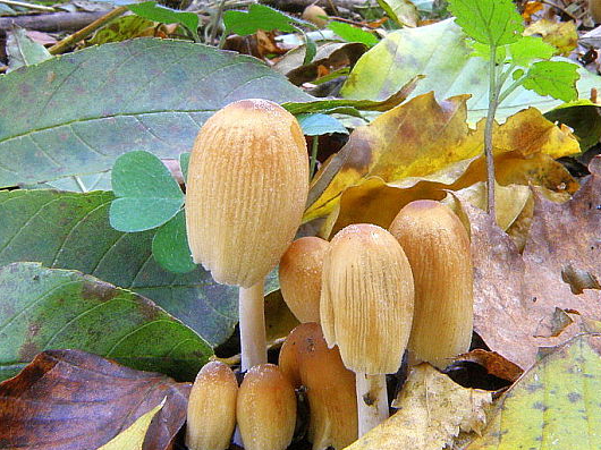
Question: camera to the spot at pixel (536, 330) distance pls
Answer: 18.4 centimetres

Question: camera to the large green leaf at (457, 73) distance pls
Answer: 27.9 centimetres

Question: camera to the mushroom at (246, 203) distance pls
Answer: 16.2 centimetres

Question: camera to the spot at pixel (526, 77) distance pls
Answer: 20.9 centimetres

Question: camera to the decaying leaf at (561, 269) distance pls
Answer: 20.1 centimetres

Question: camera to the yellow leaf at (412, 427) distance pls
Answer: 16.6 centimetres

